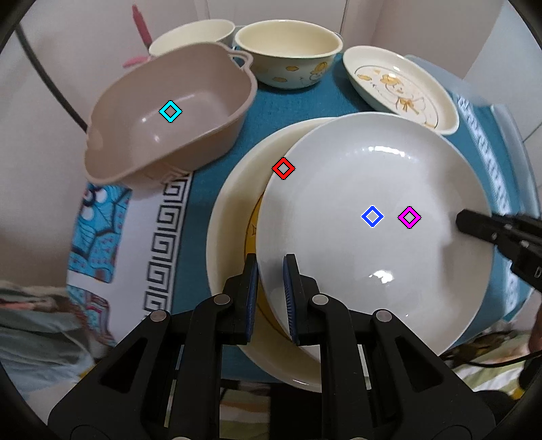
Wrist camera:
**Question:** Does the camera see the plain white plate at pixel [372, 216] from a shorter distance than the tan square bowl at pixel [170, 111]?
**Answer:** yes

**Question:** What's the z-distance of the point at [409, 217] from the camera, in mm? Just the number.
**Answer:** 160

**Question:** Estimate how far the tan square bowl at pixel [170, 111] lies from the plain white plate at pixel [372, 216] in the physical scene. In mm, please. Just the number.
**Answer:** 255

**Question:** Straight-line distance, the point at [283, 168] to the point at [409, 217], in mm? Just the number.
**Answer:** 125

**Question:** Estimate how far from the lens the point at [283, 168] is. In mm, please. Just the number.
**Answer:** 140

